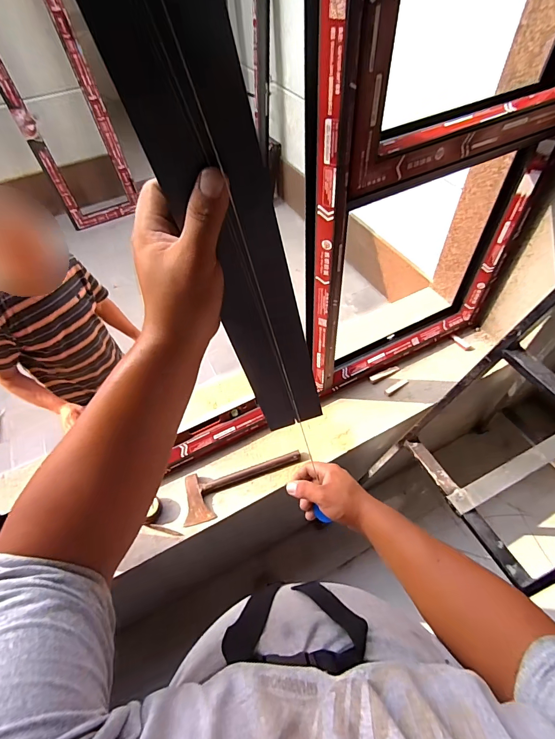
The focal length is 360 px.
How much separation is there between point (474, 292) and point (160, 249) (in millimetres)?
1235

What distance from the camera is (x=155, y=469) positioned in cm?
34.6

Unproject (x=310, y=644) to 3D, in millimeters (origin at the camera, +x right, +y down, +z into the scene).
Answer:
(32, 267, 352)

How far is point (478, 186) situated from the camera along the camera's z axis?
1.135 meters

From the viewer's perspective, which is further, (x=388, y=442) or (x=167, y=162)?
(x=388, y=442)

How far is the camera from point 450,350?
1.305 metres

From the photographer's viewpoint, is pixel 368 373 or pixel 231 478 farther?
pixel 368 373

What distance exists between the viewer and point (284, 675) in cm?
29.1

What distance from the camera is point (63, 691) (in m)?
0.218

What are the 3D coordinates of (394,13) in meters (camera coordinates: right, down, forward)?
(0.161, -0.490, 0.499)

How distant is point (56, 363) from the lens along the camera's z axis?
1417 millimetres

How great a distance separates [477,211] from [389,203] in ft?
5.168

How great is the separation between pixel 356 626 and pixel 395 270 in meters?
2.680

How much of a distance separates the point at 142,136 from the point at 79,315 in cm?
131.1

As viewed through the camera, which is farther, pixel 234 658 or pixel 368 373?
pixel 368 373

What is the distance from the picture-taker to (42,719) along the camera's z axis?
0.202 meters

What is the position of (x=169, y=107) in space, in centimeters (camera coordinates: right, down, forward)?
(-6.8, -16.6, 22.9)

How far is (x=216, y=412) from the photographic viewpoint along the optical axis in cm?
126.0

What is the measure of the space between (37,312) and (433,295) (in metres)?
1.501

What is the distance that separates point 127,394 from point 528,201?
1187 mm

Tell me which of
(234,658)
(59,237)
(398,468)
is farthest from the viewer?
(398,468)

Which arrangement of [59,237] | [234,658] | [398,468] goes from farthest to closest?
[398,468] → [59,237] → [234,658]

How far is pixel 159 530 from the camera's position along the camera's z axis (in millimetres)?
1003
